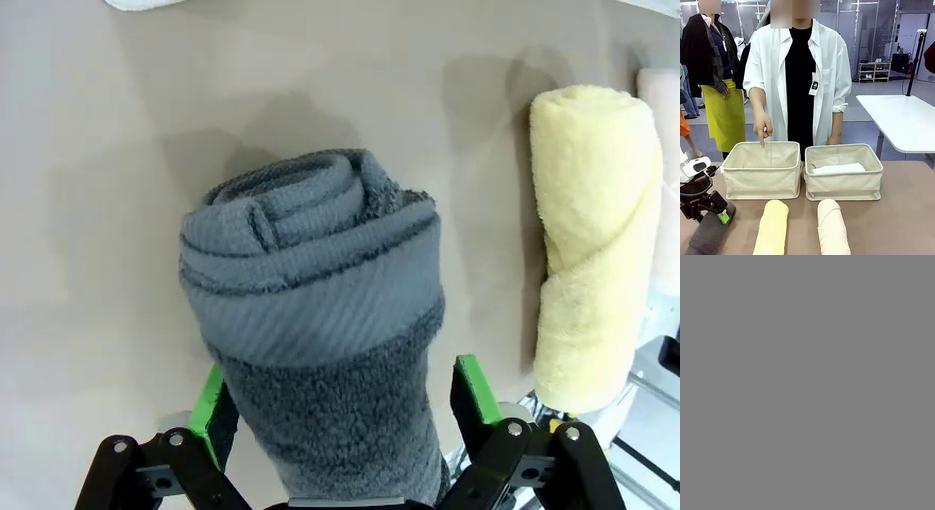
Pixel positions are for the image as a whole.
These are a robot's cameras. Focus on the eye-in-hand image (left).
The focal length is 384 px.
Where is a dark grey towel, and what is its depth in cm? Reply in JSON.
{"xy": [320, 320], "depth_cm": 9.0}
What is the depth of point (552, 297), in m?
0.218
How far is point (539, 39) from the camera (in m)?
0.183
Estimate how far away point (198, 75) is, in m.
0.122
